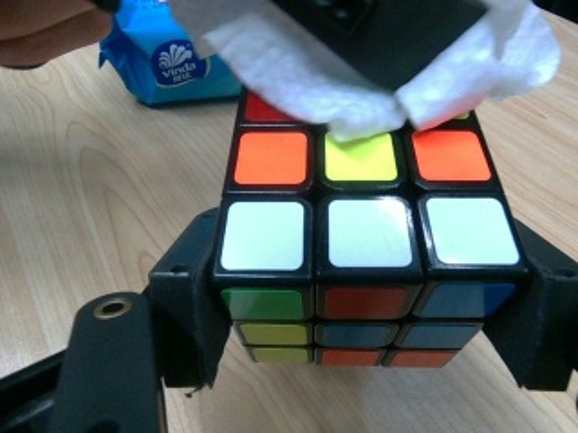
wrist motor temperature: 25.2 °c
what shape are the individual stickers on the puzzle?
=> squares with rounded corners
How far does the camera sit from the spot at (354, 82)? Answer in a sentence.
=> The camera is 8.6 cm from the spot at (354, 82).
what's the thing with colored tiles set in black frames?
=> it's a rubik's cube style puzzle.
I'm checking: the surface at (540, 42) further than 3.7 cm from the camera? Answer yes or no.
=> Yes.
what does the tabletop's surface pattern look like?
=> it has a light wood grain pattern.
What's the camera depth reading for the surface at (22, 157)? Tell me briefly.
=> Approximately 22.7 cm.
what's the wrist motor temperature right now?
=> 25.2 °c
